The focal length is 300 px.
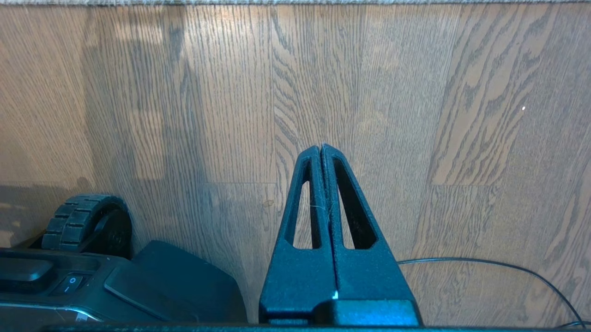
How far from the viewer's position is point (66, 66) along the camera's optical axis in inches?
17.22

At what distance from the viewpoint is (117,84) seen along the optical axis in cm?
44.7

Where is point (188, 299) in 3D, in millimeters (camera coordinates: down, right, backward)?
(188, -154, -425)

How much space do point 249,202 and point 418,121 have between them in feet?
1.00

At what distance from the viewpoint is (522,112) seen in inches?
17.45

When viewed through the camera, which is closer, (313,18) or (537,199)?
(313,18)

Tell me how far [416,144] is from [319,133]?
0.15 meters

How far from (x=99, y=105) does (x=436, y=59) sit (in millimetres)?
509

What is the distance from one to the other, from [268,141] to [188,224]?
0.22m

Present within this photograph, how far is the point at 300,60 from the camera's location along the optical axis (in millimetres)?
423

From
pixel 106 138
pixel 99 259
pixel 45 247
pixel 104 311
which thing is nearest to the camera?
pixel 104 311

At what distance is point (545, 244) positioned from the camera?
1.785 ft

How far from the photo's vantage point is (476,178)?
487mm

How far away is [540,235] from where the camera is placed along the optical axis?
0.54 meters

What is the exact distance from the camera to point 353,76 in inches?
16.88

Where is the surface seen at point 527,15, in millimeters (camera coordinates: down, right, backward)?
(-202, 304, -390)

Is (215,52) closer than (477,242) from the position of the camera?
Yes

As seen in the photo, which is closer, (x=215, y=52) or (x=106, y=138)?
(x=215, y=52)

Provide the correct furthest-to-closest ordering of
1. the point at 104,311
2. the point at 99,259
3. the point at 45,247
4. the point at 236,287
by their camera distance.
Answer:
the point at 236,287 > the point at 45,247 > the point at 99,259 > the point at 104,311

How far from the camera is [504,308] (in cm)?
60.7

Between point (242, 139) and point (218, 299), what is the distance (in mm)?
261

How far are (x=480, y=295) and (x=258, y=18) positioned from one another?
649 mm

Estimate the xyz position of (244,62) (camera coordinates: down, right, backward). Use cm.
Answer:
(-15.3, -7.4, -42.7)
